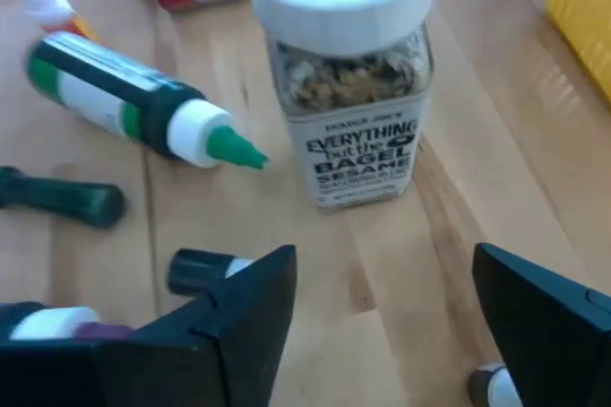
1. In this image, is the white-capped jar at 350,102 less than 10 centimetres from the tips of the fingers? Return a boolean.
True
